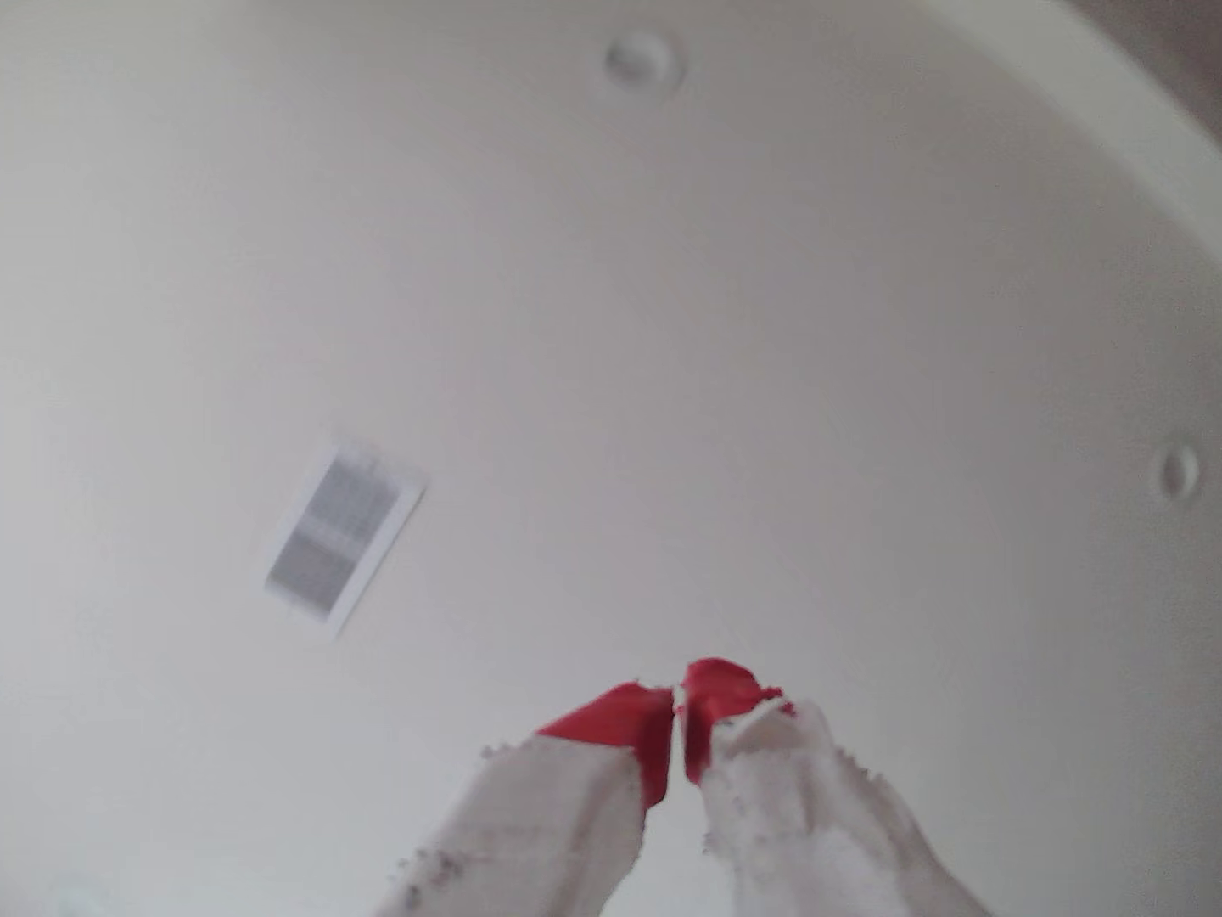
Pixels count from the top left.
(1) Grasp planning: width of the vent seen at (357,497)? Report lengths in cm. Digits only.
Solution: 10.2
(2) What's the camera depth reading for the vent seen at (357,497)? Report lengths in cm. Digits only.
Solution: 101.0
